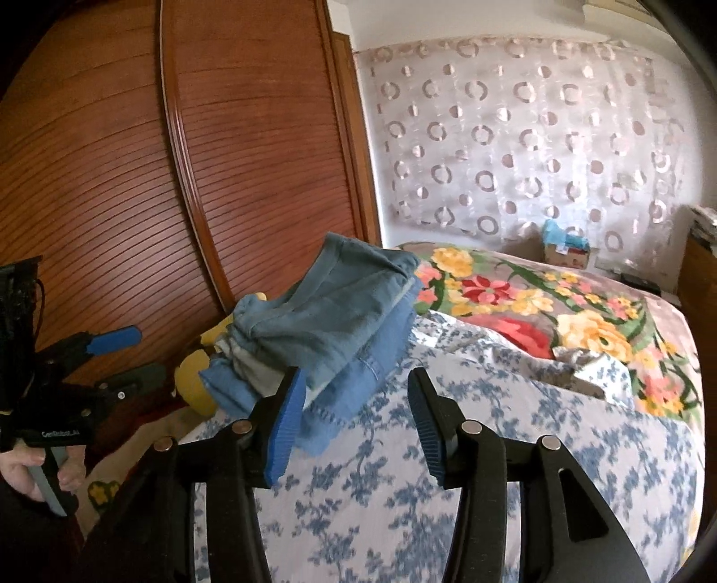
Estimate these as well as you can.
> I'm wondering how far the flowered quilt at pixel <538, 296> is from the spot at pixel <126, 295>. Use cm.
~132.7 cm
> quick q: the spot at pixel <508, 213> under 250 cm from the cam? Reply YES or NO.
YES
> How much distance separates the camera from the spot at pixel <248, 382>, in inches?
~13.1 in
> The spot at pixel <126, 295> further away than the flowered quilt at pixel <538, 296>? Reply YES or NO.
NO
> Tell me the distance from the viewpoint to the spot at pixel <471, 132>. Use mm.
~1412 mm
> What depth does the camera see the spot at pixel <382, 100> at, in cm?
~161.3 cm
